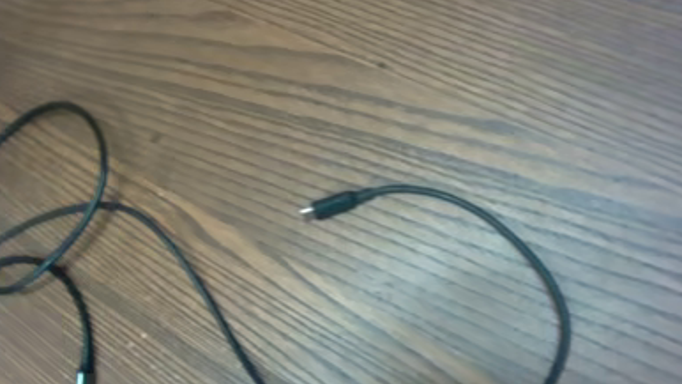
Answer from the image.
Measured from the camera, the surface at (x=306, y=13) is 35.5 cm away.
Between the surface at (x=82, y=342) and the surface at (x=16, y=376), the distance is 5.5 cm.
distance from the surface at (x=306, y=13) to the surface at (x=515, y=154) is roughly 14.9 cm
The z-distance from the camera to the surface at (x=366, y=190) is 32.2 cm.
Seen from the camera, the surface at (x=7, y=268) lies at a depth of 36.8 cm.
The surface at (x=16, y=376) sits 35.0 cm from the camera.
The picture puts the surface at (x=221, y=11) at a depth of 37.0 cm.
